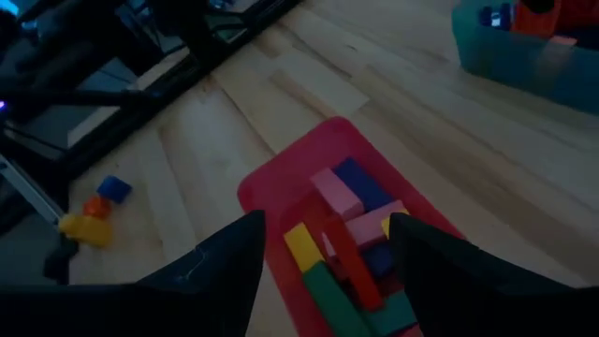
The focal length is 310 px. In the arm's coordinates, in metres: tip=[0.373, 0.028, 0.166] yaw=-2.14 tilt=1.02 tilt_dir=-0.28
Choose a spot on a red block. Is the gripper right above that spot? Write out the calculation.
Red block: at (335, 229)
Going straight down, the gripper lands at: (408, 306)
Offset right in the picture ~ -0.036 m
Offset up in the picture ~ 0.047 m
Picture right, in the arm's axes = (cos(yaw), sin(yaw)) = (cos(-2.14), sin(-2.14)) = (-0.539, -0.842)
Picture up, in the arm's axes = (-sin(yaw), cos(yaw)) = (0.842, -0.539)
Move = offset right * picture right + offset up * picture up = -0.036 * (-0.539, -0.842) + 0.047 * (0.842, -0.539) = (0.059, 0.005) m
New position = tip + move = (0.373, 0.028) + (0.059, 0.005) = (0.432, 0.033) m
Length of the move = sqrt(0.059**2 + 0.005**2) = 0.059 m
Lined up (within 0.02 m)? 0.059 >= 0.02, so no
